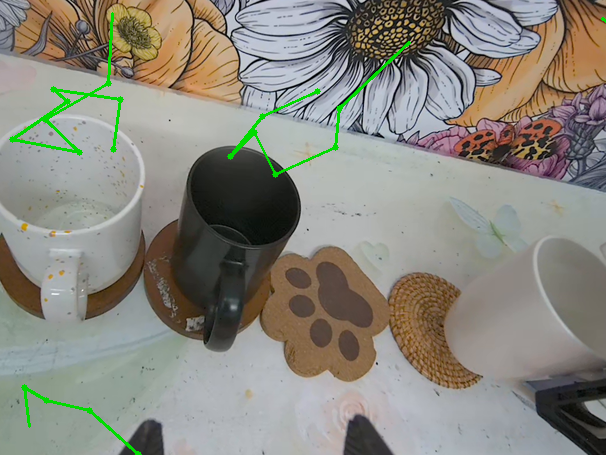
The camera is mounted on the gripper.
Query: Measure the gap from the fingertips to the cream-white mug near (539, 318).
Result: Looks like 9.7 inches.
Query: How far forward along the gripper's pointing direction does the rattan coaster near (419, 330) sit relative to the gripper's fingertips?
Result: Roughly 8.8 inches ahead of the tips.
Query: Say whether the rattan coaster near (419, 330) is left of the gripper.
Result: Nope
